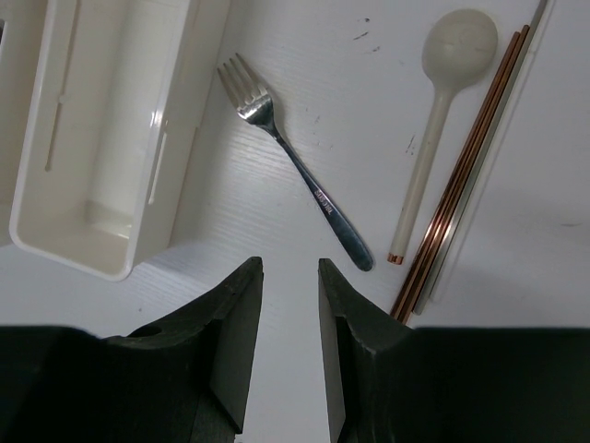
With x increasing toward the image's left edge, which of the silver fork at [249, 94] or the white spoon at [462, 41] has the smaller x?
The white spoon.
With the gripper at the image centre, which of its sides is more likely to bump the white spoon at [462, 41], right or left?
Right.
